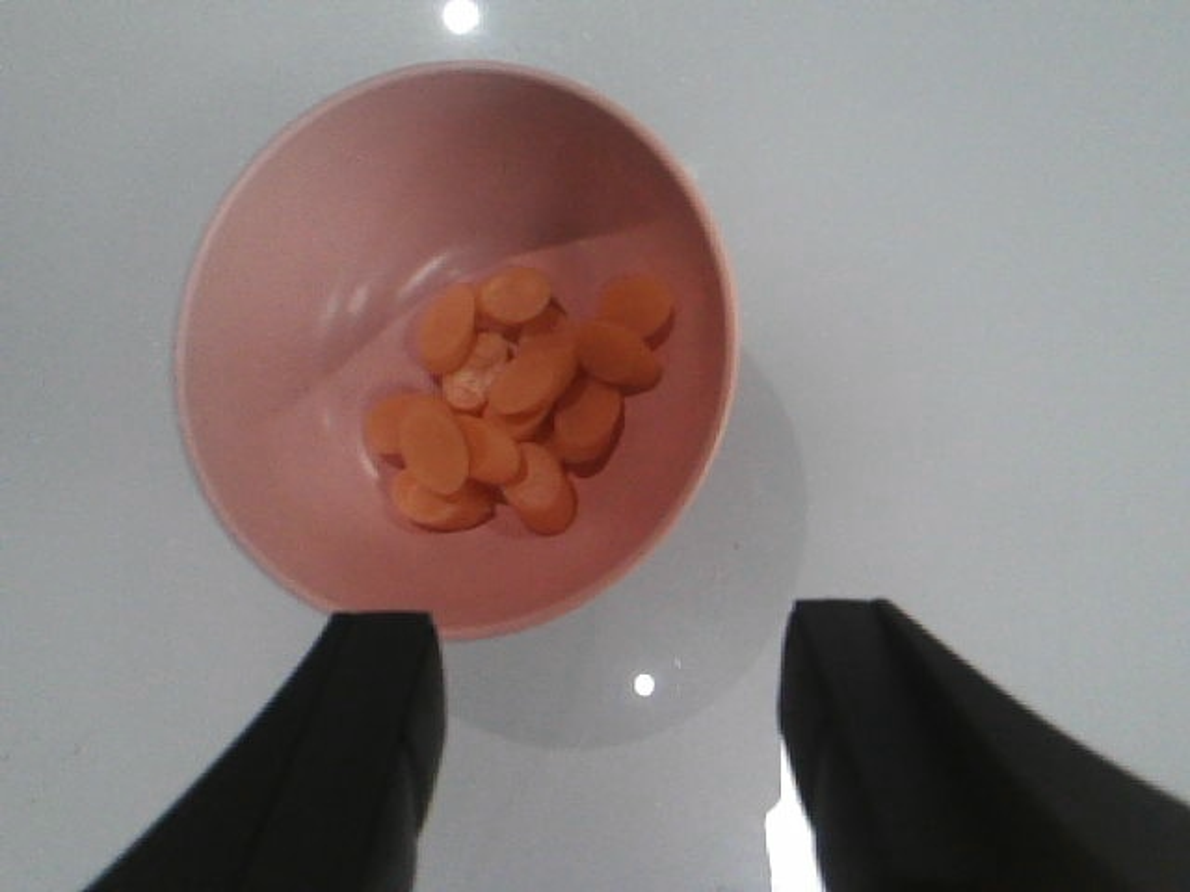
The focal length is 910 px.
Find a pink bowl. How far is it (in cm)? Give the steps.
Location: (436, 175)
Edge pixels: (186, 287), (728, 405)
Apparent size = √((728 − 186)² + (405 − 287)²) = 555 px
Real size ≈ 13.5 cm
Depth = focal length × real size / apparent size = 910 × 13.5 / 555 = 22.1 cm
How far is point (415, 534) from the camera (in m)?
0.255
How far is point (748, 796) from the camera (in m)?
0.258
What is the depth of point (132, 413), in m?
0.291
